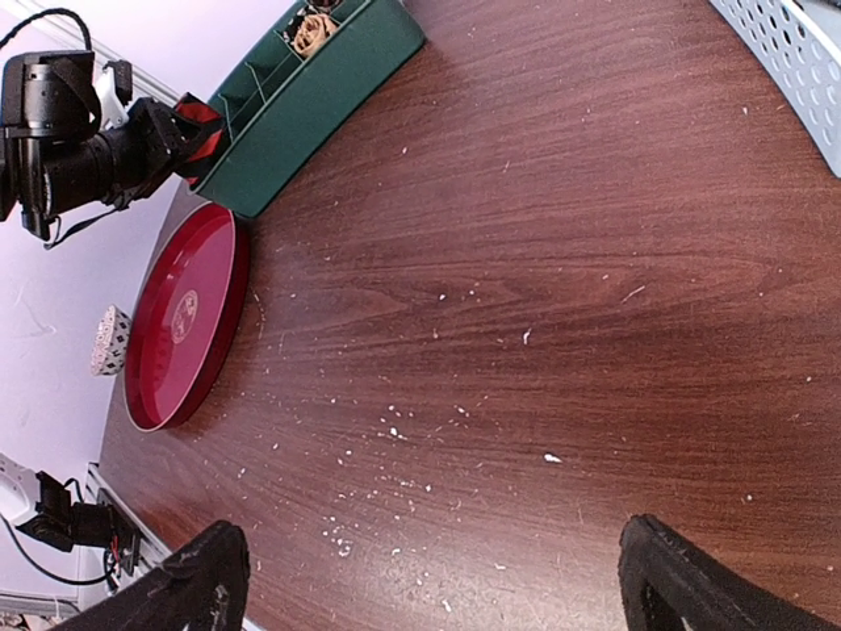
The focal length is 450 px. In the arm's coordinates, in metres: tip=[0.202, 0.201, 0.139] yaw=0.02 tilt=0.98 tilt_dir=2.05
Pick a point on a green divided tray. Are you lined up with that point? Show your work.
Green divided tray: pixel (281, 104)
Spot straight below the gripper: (585, 518)
Gap right in the image ~ -0.206 m
Gap up in the image ~ 0.362 m
Image right, in the arm's axes = (cos(yaw), sin(yaw)) = (cos(0.02), sin(0.02)) = (1.000, 0.020)
Image up, in the arm's axes = (-sin(yaw), cos(yaw)) = (-0.020, 1.000)
Move = gap right * image right + gap up * image up = -0.206 * (1.000, 0.020) + 0.362 * (-0.020, 1.000) = (-0.213, 0.358) m
Target = tip + move = (0.202, 0.201) + (-0.213, 0.358) = (-0.011, 0.559) m
Length of the move = sqrt((-0.213)**2 + 0.358**2) = 0.417 m
Lined up (within 0.02 m)? 0.417 >= 0.02, so no
